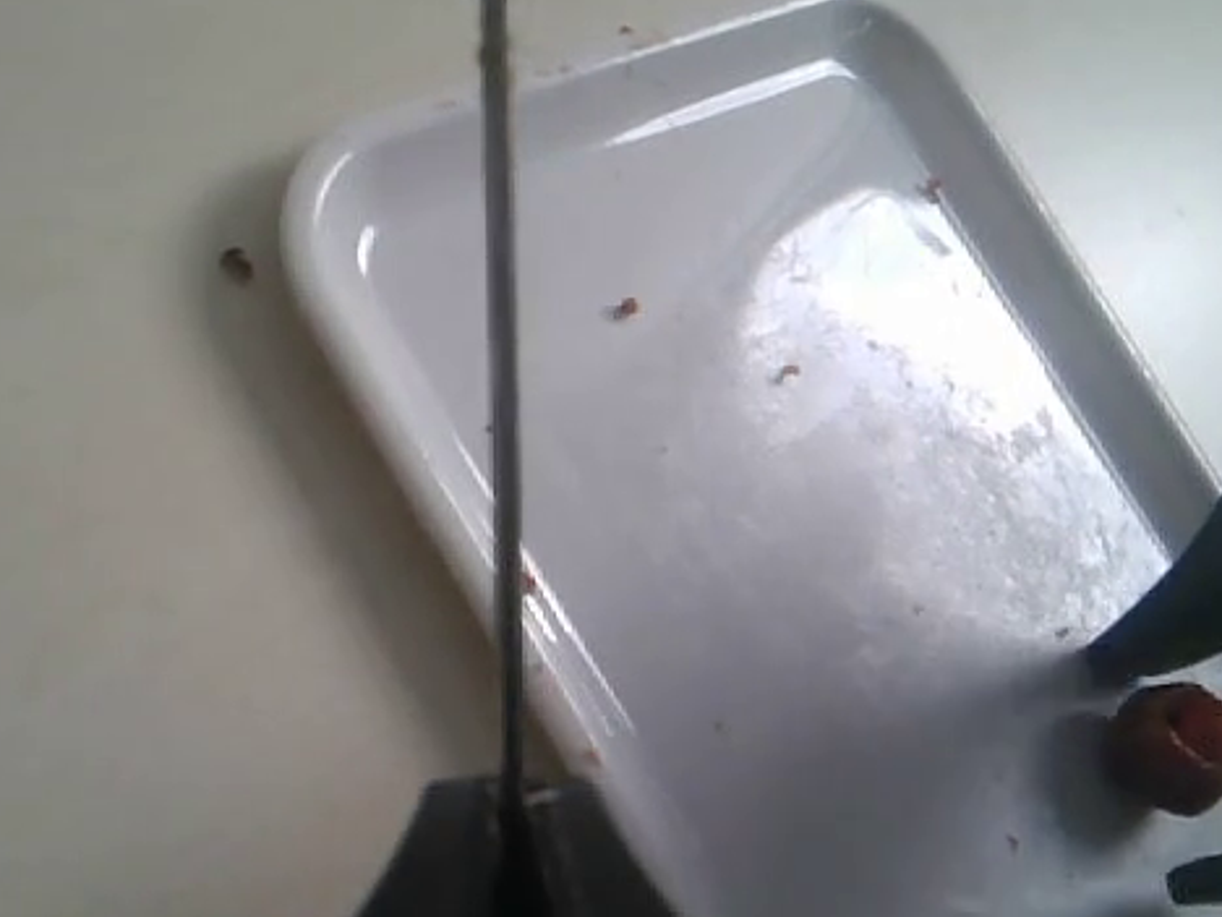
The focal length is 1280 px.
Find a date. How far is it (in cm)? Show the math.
Pixel: (1178, 745)
Edge pixels: (1135, 795), (1215, 698)
Apparent size = √((1215 - 1135)² + (795 - 698)²) = 126 px
True size ≈ 2.6 cm
Depth = focal length · true size / apparent size = 1280 · 2.6 / 126 = 26.4 cm
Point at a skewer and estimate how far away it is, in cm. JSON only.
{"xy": [502, 380], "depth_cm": 23.4}
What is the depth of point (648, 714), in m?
0.228
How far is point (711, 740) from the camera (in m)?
0.232
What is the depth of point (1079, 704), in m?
0.277
